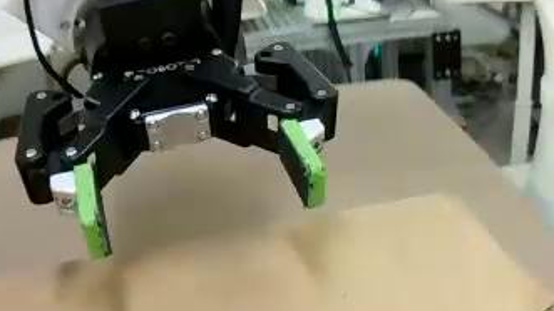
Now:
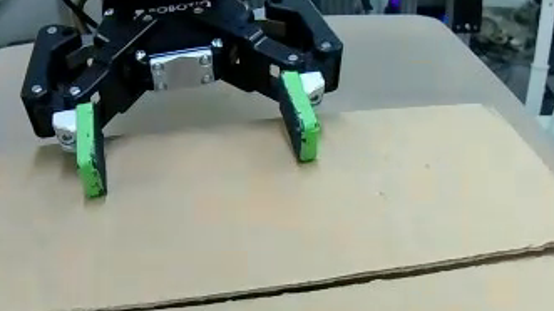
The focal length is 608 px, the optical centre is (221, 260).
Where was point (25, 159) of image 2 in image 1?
[27, 278]
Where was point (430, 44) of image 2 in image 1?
[411, 112]
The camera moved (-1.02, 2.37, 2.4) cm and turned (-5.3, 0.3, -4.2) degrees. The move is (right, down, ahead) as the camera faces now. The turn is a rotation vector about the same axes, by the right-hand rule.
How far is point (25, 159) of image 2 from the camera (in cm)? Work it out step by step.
Same point in image 1: (27, 278)
Lens distortion: too large to triangulate
Estimated depth: about 28.8 cm
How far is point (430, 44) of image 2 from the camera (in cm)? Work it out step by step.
Same point in image 1: (411, 112)
Lens distortion: too large to triangulate
Estimated depth: about 62.8 cm
